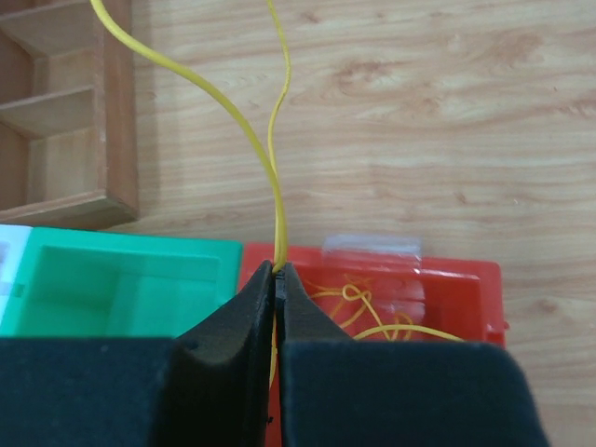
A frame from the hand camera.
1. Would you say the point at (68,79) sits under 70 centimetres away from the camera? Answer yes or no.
yes
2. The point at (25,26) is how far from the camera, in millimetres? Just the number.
318
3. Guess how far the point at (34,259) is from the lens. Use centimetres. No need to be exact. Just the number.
21
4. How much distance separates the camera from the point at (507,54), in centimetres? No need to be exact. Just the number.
30
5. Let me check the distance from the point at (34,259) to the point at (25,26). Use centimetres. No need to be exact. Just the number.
22
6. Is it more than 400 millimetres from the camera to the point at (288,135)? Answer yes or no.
no
